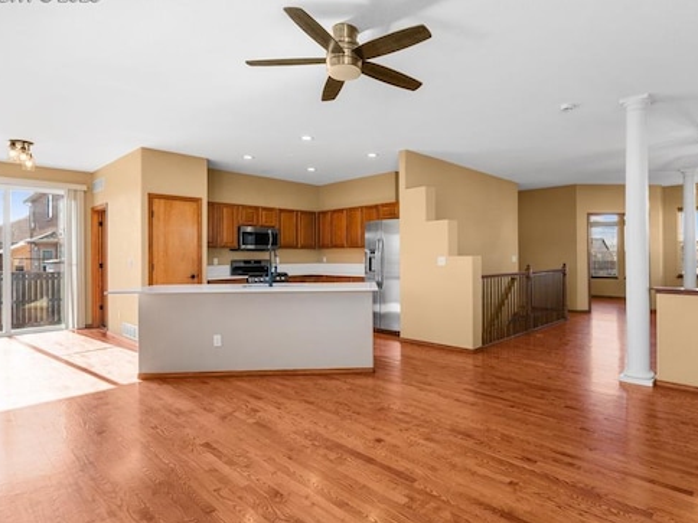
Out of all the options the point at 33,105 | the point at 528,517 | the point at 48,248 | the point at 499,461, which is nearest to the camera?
the point at 528,517

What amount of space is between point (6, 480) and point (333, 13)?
3458 millimetres

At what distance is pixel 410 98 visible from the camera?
4.01 m

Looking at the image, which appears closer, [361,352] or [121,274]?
[361,352]

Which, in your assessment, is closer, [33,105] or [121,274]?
[33,105]

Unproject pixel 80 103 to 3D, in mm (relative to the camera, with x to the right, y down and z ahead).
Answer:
(-2630, -1569, 4301)

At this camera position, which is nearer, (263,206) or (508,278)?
(508,278)

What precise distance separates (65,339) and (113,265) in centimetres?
134

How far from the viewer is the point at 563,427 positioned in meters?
3.00

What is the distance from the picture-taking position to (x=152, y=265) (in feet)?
20.0

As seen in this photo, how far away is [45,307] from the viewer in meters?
7.57

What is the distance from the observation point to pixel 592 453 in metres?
2.58

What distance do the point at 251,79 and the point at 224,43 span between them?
2.03 feet

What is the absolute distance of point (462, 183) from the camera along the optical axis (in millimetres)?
7137

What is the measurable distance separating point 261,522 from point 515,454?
1616 millimetres

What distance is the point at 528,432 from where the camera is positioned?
2928mm

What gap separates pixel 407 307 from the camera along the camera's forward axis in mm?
6193

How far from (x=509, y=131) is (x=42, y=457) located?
543cm

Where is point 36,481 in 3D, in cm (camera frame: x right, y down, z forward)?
(-181, 129, 258)

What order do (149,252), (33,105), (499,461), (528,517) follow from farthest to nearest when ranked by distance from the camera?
(149,252) > (33,105) > (499,461) > (528,517)

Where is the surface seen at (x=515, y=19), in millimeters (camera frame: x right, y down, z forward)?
(1090, -1577, 2570)

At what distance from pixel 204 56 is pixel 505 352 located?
478cm

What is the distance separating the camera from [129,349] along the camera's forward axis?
19.8ft
